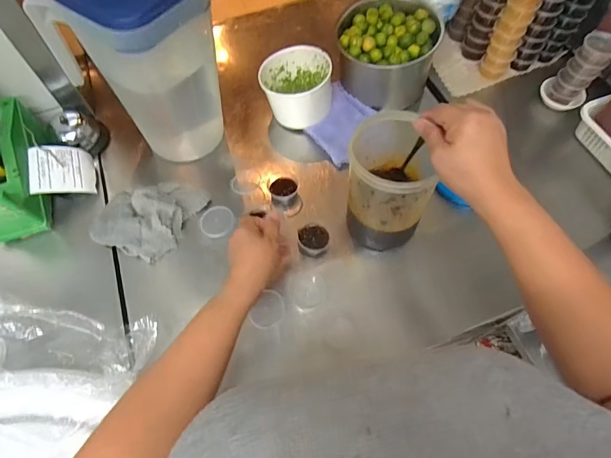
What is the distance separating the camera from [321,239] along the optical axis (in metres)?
0.563

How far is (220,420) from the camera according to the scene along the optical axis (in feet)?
0.711

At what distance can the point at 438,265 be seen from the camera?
2.590ft

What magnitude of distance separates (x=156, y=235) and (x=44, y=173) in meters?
0.199

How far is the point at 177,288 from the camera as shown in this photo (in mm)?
625

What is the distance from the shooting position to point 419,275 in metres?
0.801

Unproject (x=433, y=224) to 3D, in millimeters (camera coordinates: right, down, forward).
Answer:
(262, -10, 789)

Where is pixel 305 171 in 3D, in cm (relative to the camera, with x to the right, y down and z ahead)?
(0.0, -9.7, 64.8)

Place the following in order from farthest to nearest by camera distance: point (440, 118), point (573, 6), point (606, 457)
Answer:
1. point (573, 6)
2. point (440, 118)
3. point (606, 457)

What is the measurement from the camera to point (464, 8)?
0.721 metres

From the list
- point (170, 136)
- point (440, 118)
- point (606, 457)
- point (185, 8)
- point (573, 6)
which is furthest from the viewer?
point (573, 6)

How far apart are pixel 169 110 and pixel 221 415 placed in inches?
17.89

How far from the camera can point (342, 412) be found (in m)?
0.208

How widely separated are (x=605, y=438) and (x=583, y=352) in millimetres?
163

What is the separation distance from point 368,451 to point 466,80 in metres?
0.719

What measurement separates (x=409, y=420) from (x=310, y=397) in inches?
2.16

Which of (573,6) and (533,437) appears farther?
(573,6)

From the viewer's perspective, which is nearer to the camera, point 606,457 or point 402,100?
point 606,457

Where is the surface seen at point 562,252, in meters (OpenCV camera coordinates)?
(0.227, 0.020, 0.342)

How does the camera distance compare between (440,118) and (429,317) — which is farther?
(429,317)

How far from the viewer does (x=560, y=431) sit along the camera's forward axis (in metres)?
0.190

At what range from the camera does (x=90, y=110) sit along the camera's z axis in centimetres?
69.8

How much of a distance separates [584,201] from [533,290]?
17.51 inches
